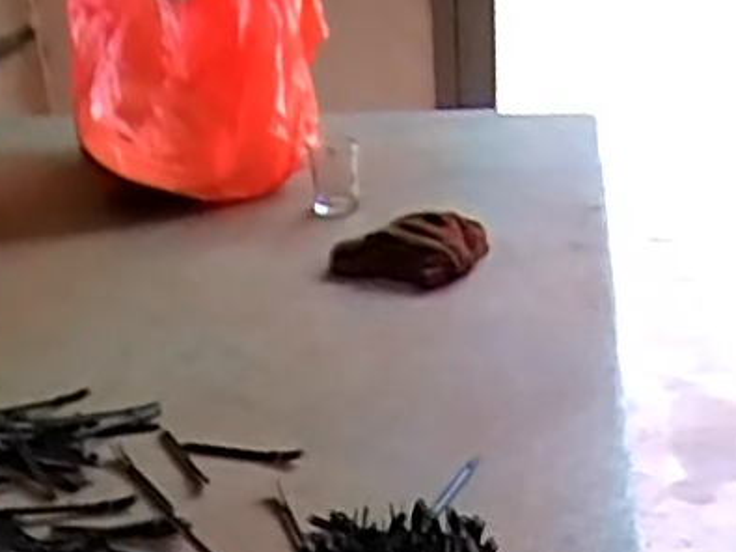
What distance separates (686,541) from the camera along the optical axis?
155.4 centimetres

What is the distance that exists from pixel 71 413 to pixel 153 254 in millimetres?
263

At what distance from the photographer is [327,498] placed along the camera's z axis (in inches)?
30.46

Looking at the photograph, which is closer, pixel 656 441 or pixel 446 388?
pixel 446 388

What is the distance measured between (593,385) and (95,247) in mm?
513

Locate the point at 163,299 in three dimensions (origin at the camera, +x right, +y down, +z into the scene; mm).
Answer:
(-172, 20, 1011)

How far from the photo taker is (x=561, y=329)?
94.6cm

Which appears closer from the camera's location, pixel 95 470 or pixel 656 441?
pixel 95 470

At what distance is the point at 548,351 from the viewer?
3.014 feet

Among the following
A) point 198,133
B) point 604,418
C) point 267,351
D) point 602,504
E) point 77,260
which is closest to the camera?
point 602,504

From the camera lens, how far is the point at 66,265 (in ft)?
3.601

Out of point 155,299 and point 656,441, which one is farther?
point 656,441

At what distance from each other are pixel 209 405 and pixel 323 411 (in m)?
0.084

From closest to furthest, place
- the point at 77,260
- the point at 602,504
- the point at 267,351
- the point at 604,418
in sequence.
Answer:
the point at 602,504 → the point at 604,418 → the point at 267,351 → the point at 77,260

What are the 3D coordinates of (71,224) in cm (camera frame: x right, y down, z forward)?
(-29.8, -5.1, 121.9)

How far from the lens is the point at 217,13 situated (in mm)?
1245

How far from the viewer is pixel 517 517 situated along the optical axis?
74.7 cm

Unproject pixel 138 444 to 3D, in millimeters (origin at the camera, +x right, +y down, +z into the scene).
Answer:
(-162, 120, 846)

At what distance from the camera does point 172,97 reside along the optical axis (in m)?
1.222

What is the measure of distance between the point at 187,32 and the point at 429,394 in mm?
536

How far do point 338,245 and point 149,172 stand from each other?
0.247 metres

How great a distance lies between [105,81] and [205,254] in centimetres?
24.3

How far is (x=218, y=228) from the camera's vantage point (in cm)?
116.7
